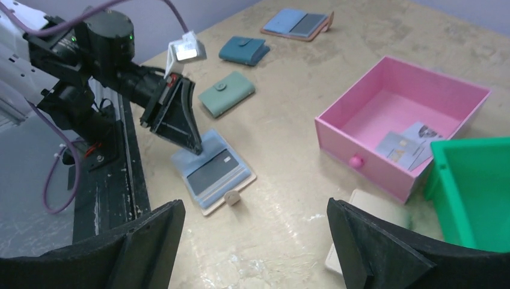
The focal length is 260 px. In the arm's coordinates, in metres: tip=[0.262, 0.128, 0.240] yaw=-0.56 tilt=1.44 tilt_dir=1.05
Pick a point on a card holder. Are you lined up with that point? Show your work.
Card holder: at (234, 87)
Spot straight below the gripper: below the image
Error right in the image: about -0.096 m
Error up in the image: about 0.386 m
Image right, in the arm's axes = (cos(yaw), sin(yaw)) = (cos(-0.56), sin(-0.56)) = (0.847, -0.531)
Image up, in the arm's axes = (-sin(yaw), cos(yaw)) = (0.531, 0.847)
Move = error right * image right + error up * image up = -0.096 * (0.847, -0.531) + 0.386 * (0.531, 0.847) = (0.124, 0.378) m
Goal = tip + move = (0.262, 0.128) + (0.124, 0.378) = (0.386, 0.506) m
Length of the move = sqrt(0.124^2 + 0.378^2) = 0.398 m
Lined up (within 0.02 m)? 0.398 >= 0.02, so no
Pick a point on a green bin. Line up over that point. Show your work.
Green bin: at (468, 182)
Spot straight below the gripper: below the image
Error right in the image: about 0.226 m
Error up in the image: about 0.110 m
Image right, in the arm's axes = (cos(yaw), sin(yaw)) = (cos(-0.56), sin(-0.56)) = (0.847, -0.531)
Image up, in the arm's axes = (-sin(yaw), cos(yaw)) = (0.531, 0.847)
Move = error right * image right + error up * image up = 0.226 * (0.847, -0.531) + 0.110 * (0.531, 0.847) = (0.250, -0.027) m
Goal = tip + move = (0.262, 0.128) + (0.250, -0.027) = (0.512, 0.101) m
Length of the move = sqrt(0.250^2 + (-0.027)^2) = 0.251 m
Lined up before the move (within 0.02 m)? 0.251 >= 0.02, so no
